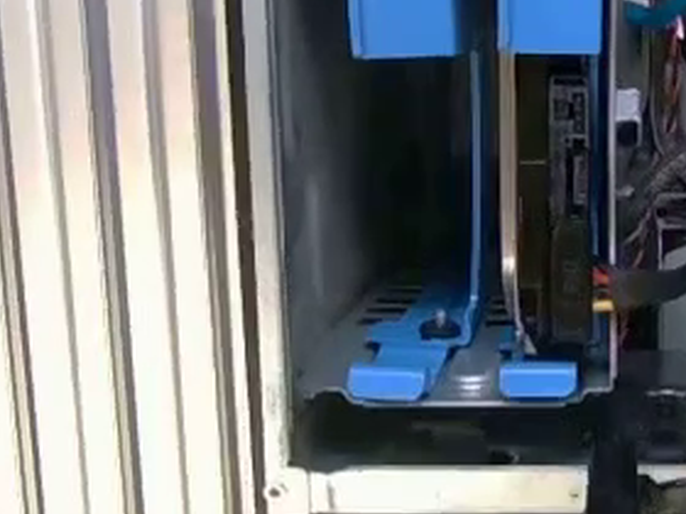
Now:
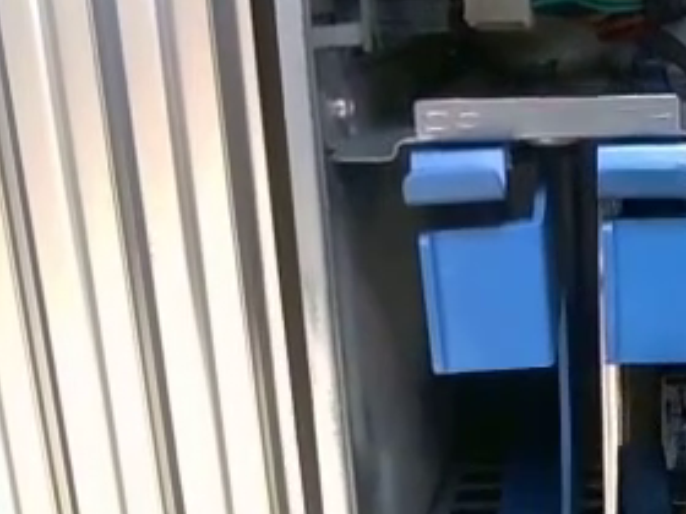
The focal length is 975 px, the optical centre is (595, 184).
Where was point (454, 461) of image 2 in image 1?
[384, 265]
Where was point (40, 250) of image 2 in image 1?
[11, 101]
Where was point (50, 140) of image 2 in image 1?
out of view
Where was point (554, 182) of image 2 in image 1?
out of view
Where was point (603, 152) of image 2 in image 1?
out of view
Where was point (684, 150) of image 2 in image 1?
out of view
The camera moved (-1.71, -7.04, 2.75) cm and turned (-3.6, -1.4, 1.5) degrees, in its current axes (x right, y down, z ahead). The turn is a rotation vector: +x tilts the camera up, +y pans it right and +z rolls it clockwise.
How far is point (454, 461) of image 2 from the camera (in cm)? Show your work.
Same point in image 1: (384, 265)
Lens distortion: small
Corrected for the turn = (384, 265) rotated by (3.6, 1.4, -1.5) degrees = (411, 208)
Shift in y = 208 − 461 = -253 px
Pixels from centre = 208 − 184 = 24 px
Depth = (focal length × move down − pixels from centre × move ahead) / shift = (975 × (-7.04) − 24 × 2.75) / (-253) = (-6864 − 66) / (-253) = -6930 / (-253) = 27.4 cm
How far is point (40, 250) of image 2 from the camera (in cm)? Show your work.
Same point in image 1: (11, 101)
Lens distortion: too large to triangulate
Depth by eye ≈ 32.8 cm
